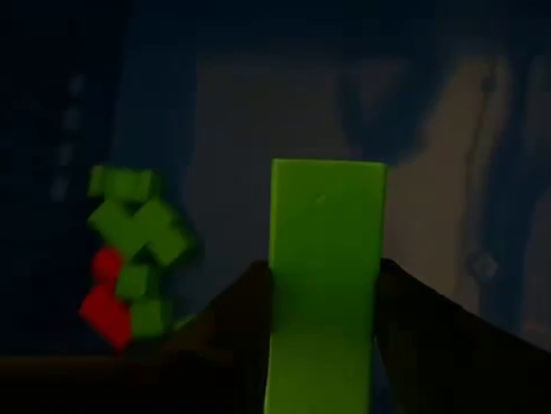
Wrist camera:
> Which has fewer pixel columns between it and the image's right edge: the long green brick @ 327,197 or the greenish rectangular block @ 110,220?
The long green brick.
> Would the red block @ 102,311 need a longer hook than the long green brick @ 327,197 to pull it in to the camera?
Yes.
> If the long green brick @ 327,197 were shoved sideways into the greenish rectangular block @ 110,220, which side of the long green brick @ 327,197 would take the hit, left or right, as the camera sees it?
Left.
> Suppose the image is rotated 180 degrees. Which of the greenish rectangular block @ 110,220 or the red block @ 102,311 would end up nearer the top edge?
The red block.
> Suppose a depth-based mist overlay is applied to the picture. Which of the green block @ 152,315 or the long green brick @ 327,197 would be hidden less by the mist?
The long green brick.
